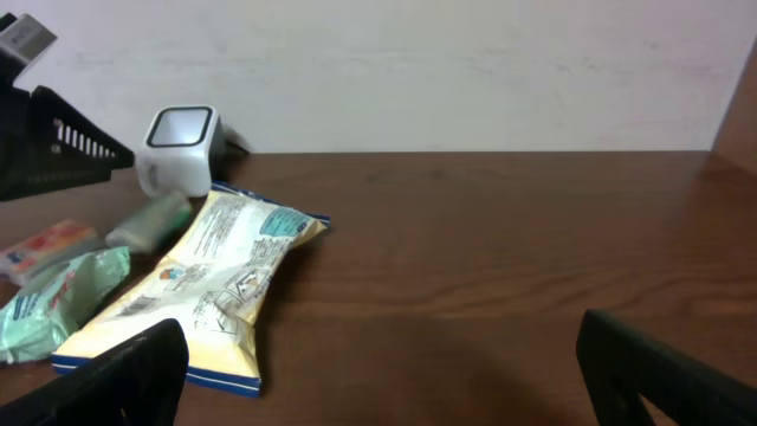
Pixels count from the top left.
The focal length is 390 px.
(1) Suppose you trimmed away the left half of the picture. Would most of the small teal packet at (49, 311) remain?
Solution: no
(2) Pulling the snack bag at (204, 289) toward the side edge of the photo it's closest to: right or left?
Solution: left
